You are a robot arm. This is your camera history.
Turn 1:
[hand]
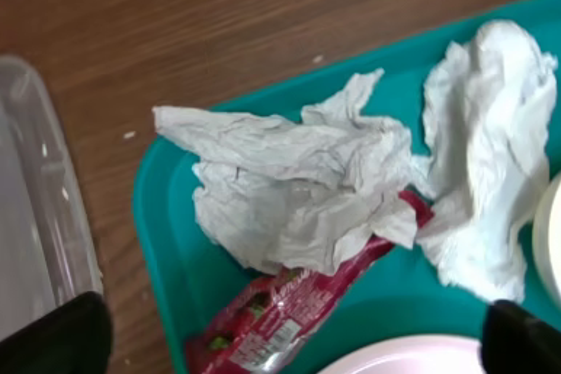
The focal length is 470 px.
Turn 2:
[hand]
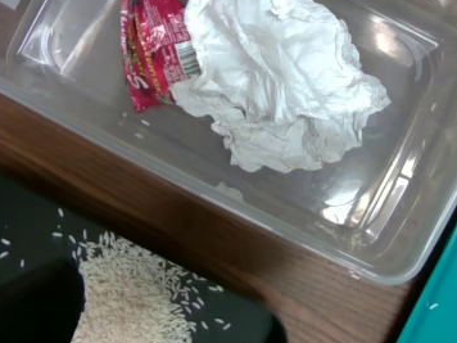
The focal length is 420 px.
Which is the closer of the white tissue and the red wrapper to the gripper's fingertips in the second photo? The white tissue
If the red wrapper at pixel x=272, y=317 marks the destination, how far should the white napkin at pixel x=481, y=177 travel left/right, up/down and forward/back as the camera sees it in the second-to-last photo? 100 millimeters to the left, 66 millimeters down, 2 millimeters back
